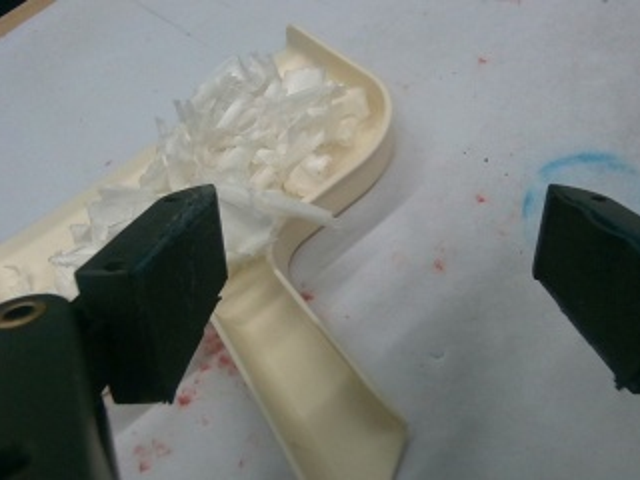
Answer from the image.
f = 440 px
[request] Depth reading at the surface at [639, 381]? Tell me briefly.
[reply] 7.0 cm from the camera.
[request] Is the surface at [183, 27] or the surface at [329, 217] the nearer one? Tell me briefly.
[reply] the surface at [329, 217]
[request] How far does the camera sit from the surface at [427, 265]? Tell me briefly.
[reply] About 14.0 cm from the camera.
[request] The surface at [329, 217] and the surface at [207, 129]: distance? Tell me briefly.
[reply] The distance is about 5.8 cm.
[request] how much farther is the surface at [17, 295] compared to the surface at [199, 375]
Tell me briefly.
[reply] 4.1 cm more distance.
[request] What's the length of the vector from the surface at [427, 265] to the surface at [639, 381]? Tell me briefly.
[reply] That's roughly 7.5 cm.
